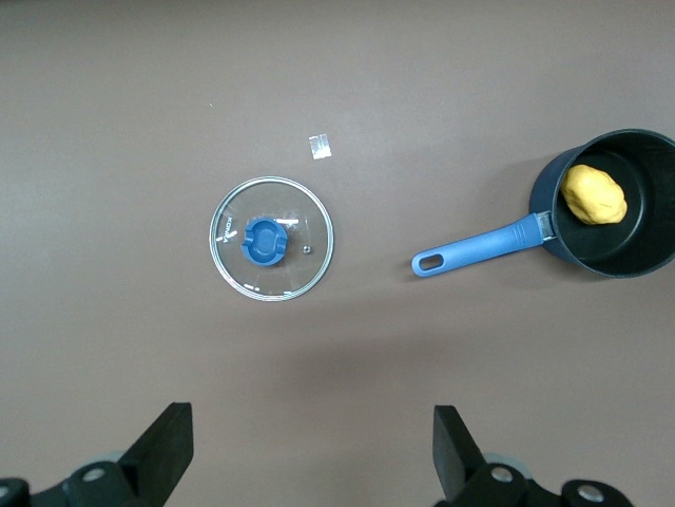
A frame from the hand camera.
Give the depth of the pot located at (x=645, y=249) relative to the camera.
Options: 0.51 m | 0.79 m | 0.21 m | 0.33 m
0.51 m
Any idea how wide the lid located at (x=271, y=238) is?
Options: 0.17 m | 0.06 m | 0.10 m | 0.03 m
0.17 m
